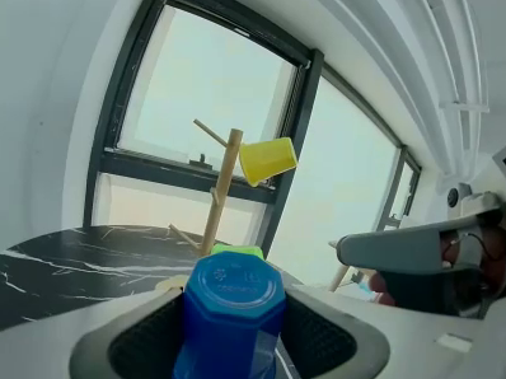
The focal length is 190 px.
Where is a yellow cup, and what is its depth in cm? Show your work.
Location: (265, 159)
Opposite edges: (242, 168), (292, 151)
Apparent size = √((292 − 242)² + (168 − 151)²) = 53 px
True size ≈ 7.9 cm
Distance = focal length × true size ÷ apparent size = 190 × 7.9 ÷ 53 = 28.3 cm
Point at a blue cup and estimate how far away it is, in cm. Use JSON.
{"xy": [234, 293], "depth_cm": 9.4}
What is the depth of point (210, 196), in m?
0.974
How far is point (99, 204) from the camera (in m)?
0.738
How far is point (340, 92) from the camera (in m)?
1.185
